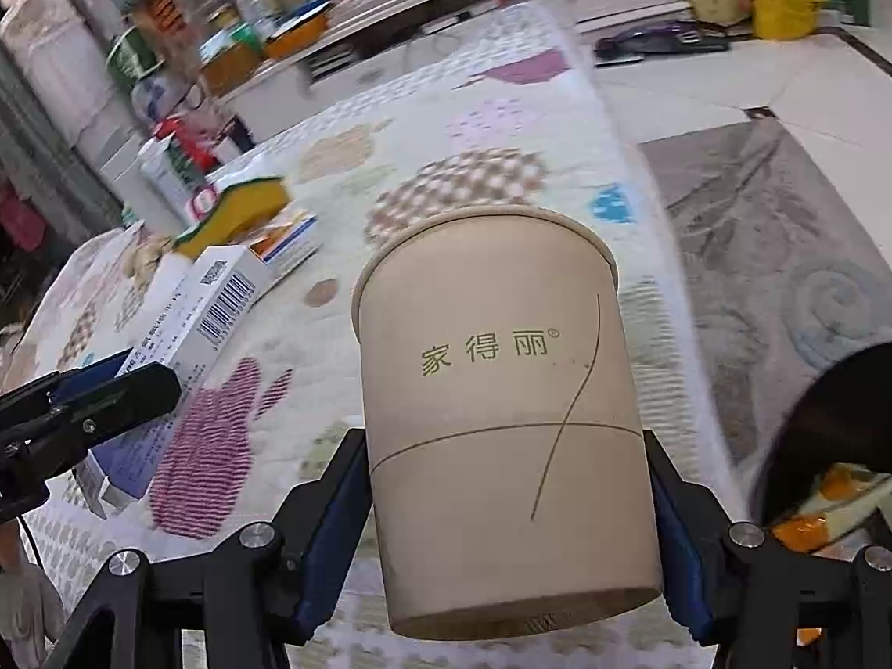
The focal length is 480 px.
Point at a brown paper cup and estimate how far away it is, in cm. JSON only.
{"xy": [498, 389], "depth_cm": 8.7}
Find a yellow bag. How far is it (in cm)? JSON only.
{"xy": [785, 11], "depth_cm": 120.3}
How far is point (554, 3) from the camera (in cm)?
145.3
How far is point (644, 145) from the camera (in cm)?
113.2
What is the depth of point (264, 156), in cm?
46.6
